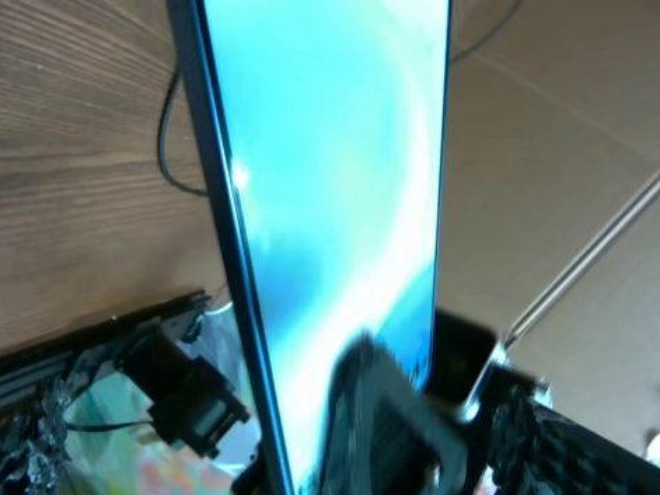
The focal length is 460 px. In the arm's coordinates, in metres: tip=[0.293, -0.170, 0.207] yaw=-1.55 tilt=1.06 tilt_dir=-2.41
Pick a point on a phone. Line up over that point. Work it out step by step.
Phone: pixel (314, 75)
Spot straight below the gripper: (253, 388)
Gap right in the image ≈ 0.048 m
Gap up in the image ≈ 0.035 m
Image right, in the arm's axes = (cos(yaw), sin(yaw)) = (cos(-1.55), sin(-1.55)) = (0.021, -1.000)
Image up, in the arm's axes = (-sin(yaw), cos(yaw)) = (1.000, 0.021)
Move = gap right × image right + gap up × image up = 0.048 × (0.021, -1.000) + 0.035 × (1.000, 0.021) = (0.036, -0.047) m
Target = tip + move = (0.293, -0.170) + (0.036, -0.047) = (0.329, -0.217) m
Distance to move = √(0.036² + (-0.047)²) = 0.059 m
Lined up to begin with (within 0.02 m)? 0.059 ≥ 0.02, so no
